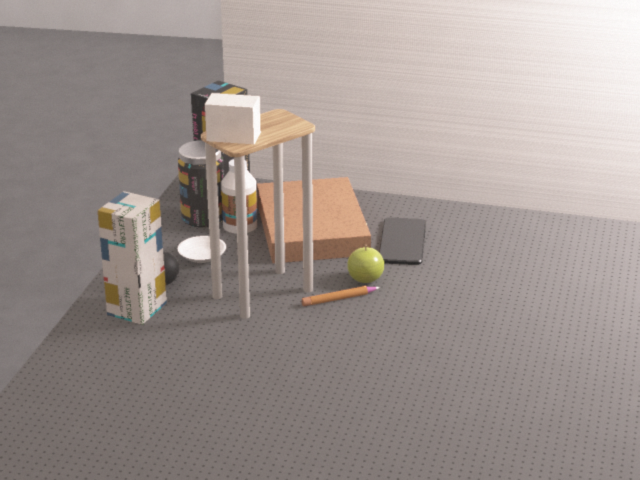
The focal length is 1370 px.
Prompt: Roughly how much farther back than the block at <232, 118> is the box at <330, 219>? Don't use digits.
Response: Thirty-three centimetres

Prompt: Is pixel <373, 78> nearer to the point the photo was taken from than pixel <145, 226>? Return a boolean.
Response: False

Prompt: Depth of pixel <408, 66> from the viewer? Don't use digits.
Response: Two hundred seventy centimetres

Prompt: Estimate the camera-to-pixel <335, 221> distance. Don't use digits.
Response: Two hundred thirty-three centimetres

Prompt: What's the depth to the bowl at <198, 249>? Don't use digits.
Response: Two hundred thirty-two centimetres

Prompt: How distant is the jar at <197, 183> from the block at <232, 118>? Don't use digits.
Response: Thirty-seven centimetres

